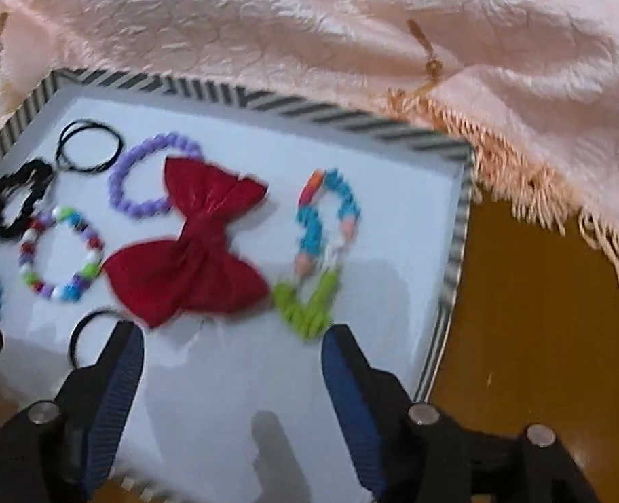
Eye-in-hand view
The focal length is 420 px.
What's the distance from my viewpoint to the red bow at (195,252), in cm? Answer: 21.1 centimeters
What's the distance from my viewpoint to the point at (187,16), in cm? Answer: 25.4 centimeters
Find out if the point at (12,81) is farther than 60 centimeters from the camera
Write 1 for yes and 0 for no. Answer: 0
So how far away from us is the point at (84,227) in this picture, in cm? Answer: 24.0 centimeters
